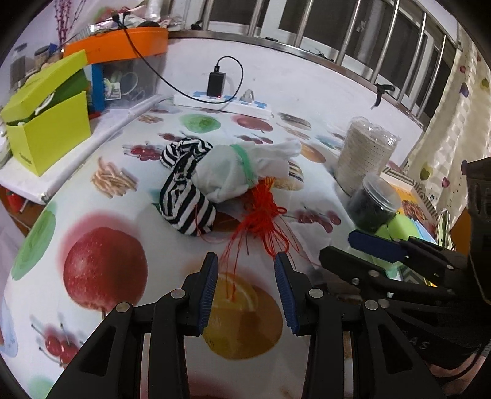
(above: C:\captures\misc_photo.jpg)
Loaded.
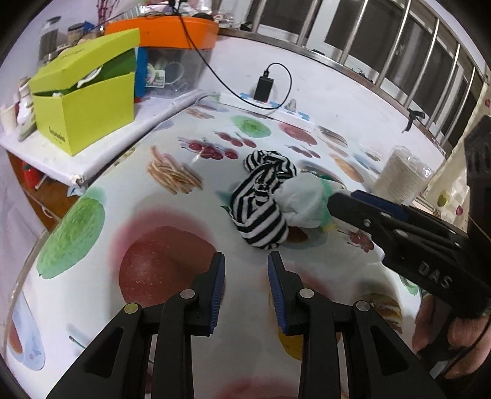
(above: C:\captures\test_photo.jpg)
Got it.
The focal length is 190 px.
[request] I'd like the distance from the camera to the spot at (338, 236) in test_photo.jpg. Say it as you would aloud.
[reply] Twenty-one centimetres.
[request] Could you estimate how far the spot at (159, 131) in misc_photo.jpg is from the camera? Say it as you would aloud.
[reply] Twenty-eight centimetres.
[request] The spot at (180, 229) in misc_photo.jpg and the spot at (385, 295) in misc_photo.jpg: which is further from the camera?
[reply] The spot at (180, 229) in misc_photo.jpg.
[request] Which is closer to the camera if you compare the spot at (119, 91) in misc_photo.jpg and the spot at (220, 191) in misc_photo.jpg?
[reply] The spot at (220, 191) in misc_photo.jpg.
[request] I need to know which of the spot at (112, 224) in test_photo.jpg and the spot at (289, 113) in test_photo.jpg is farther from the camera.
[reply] The spot at (289, 113) in test_photo.jpg.
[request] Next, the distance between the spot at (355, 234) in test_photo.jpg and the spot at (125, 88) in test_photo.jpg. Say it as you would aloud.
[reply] Forty-two centimetres.
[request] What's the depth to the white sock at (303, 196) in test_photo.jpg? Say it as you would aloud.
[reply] Sixteen centimetres.
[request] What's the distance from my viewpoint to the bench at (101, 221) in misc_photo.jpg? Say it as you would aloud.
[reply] Fifteen centimetres.
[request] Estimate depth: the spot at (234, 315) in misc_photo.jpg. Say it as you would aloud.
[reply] Thirteen centimetres.
